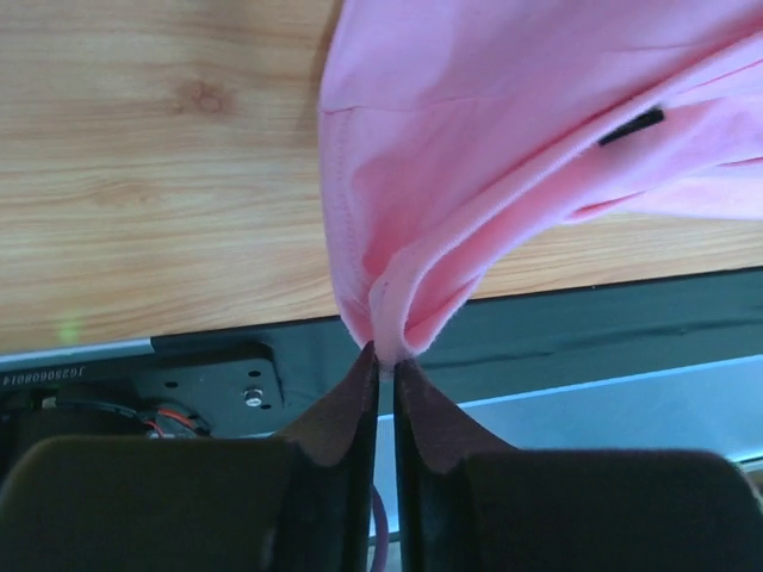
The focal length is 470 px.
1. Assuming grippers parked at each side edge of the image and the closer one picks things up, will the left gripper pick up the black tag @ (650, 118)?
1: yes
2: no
2
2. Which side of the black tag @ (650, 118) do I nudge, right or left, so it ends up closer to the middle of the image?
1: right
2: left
1
